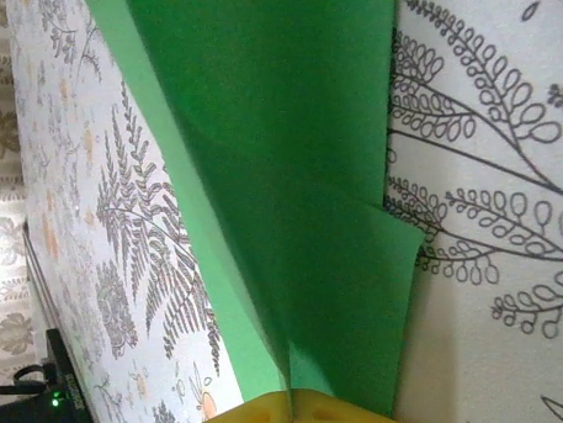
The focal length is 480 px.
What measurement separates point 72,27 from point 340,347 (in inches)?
9.04

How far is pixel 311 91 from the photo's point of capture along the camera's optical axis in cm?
8.1

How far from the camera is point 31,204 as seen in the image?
0.507 meters

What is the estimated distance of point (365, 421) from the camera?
0.244 ft

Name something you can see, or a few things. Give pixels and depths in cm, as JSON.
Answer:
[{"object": "desk", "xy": [530, 121], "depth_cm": 5.6}]

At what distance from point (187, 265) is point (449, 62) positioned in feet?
0.350

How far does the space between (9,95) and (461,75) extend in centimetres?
61.1

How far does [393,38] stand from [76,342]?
35.7 cm

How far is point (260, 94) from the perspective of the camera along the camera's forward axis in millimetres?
86

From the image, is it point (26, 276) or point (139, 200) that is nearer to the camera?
point (139, 200)

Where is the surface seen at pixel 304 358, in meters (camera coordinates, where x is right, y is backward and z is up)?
(0.005, -0.092, -0.028)

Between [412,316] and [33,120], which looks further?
[33,120]

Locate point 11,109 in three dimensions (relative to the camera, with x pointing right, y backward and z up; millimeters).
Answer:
(-315, -566, 119)

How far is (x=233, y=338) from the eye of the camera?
0.405ft

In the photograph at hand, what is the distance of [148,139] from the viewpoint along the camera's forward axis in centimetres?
16.8

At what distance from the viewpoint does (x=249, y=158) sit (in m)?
0.089

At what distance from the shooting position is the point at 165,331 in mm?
177

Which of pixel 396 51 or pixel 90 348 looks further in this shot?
pixel 90 348
